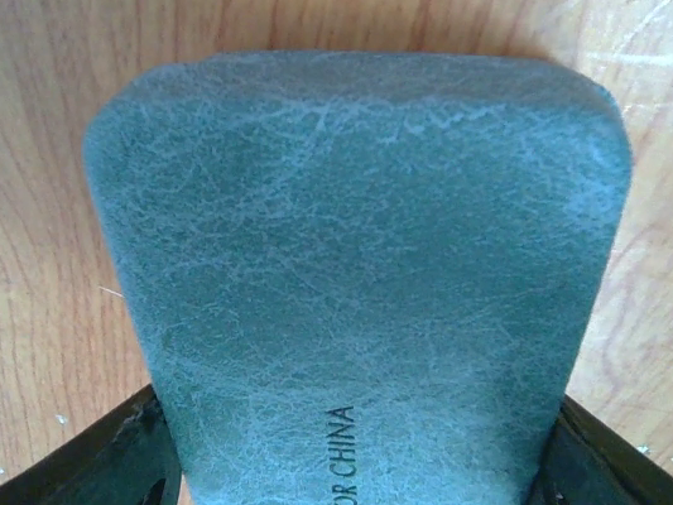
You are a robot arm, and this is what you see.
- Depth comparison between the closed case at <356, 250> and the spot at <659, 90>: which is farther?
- I think the spot at <659, 90>.
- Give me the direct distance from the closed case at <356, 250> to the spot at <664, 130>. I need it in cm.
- Straight line: 6.1 centimeters.
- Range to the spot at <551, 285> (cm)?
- Looks like 5.5 centimeters.
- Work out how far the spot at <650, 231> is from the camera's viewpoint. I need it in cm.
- Close to 9.0 centimeters.
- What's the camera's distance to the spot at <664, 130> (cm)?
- Close to 7.9 centimeters.
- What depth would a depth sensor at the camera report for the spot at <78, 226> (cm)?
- The camera is 10.7 centimeters from the spot at <78, 226>.
